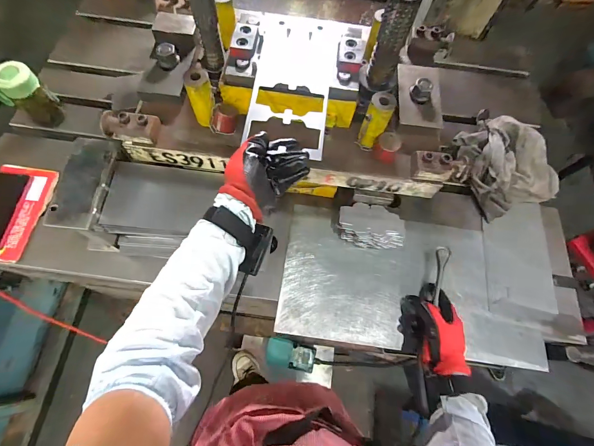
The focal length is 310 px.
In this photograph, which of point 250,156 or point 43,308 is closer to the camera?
point 250,156

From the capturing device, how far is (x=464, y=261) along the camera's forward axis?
0.632 metres

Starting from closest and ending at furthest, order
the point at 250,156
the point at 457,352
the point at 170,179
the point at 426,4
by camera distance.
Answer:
1. the point at 250,156
2. the point at 457,352
3. the point at 170,179
4. the point at 426,4

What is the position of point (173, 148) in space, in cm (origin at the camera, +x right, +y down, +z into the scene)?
(-22.5, -13.5, 56.2)

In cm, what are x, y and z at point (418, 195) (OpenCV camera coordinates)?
(23.0, -5.2, 58.4)

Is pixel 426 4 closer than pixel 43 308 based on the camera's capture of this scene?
Yes

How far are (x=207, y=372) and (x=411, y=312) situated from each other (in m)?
0.983

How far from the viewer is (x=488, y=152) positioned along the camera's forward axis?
26.98 inches

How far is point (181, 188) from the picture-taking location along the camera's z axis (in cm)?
58.8

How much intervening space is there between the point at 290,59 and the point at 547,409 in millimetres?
1912

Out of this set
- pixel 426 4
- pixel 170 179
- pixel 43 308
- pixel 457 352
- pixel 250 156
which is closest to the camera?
pixel 250 156

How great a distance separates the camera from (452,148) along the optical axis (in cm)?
72.5

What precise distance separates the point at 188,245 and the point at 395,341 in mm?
418

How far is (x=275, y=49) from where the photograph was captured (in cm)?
53.5

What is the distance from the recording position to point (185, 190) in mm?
591

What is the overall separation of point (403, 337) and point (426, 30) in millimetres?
628

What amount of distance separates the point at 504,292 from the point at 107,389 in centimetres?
66.7

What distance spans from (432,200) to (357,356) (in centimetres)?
90.0

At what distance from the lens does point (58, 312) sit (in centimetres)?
132.6

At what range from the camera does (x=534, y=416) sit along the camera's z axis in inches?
58.84

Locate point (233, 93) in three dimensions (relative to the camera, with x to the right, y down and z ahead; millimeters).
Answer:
(-112, -227, 542)

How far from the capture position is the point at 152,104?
586 mm
